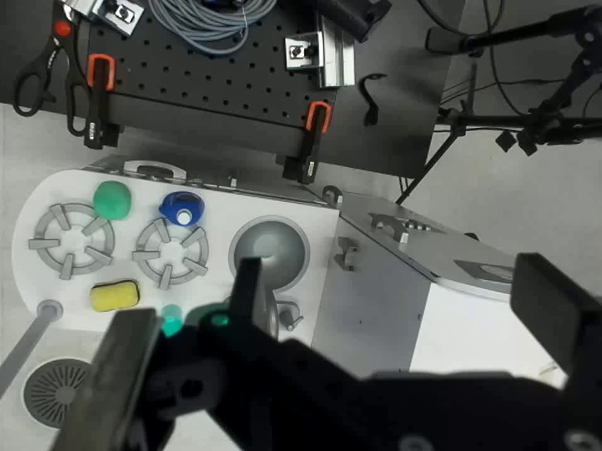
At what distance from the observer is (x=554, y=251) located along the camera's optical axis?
5.946ft

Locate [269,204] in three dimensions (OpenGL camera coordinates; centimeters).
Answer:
(-6.1, 4.0, -88.6)

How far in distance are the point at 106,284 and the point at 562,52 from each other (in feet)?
5.115

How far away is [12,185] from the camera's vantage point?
1.256m

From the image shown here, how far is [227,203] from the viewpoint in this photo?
87.2 centimetres

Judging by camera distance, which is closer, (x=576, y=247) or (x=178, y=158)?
(x=178, y=158)

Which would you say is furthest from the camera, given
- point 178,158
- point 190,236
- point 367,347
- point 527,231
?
point 527,231

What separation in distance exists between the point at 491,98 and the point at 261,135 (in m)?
1.047

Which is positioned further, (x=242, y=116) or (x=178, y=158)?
(x=178, y=158)

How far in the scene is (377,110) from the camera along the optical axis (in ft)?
2.694

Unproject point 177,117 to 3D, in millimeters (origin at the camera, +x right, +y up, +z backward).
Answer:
(-200, 176, -752)

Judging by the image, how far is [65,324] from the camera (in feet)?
2.848

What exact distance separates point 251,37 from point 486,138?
46.33 inches

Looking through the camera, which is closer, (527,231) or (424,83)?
(424,83)

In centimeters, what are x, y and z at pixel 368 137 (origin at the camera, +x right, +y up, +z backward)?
(12.2, 16.0, -83.4)

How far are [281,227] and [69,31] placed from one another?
1.546 feet

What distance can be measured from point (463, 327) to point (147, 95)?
584mm

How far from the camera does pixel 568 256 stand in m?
1.832

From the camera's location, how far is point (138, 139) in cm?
134.0

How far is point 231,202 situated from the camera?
2.864ft

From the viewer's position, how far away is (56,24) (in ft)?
2.253

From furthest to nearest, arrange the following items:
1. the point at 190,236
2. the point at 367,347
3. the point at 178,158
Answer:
the point at 178,158, the point at 190,236, the point at 367,347

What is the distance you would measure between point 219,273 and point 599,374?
33.19 inches
